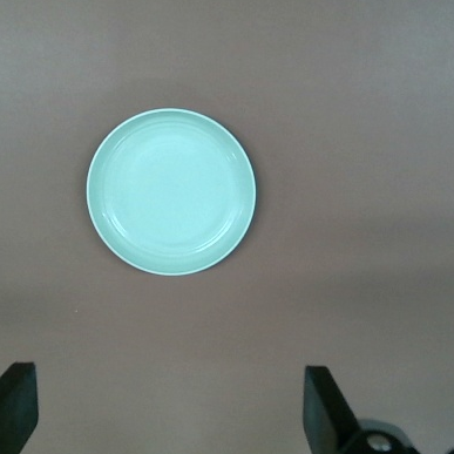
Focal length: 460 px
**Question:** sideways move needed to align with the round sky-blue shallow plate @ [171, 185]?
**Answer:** Left by 25 mm.

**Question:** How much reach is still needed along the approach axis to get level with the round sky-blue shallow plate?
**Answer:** 394 mm.

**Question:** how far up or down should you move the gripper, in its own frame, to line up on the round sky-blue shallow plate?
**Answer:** Up by 44 mm.

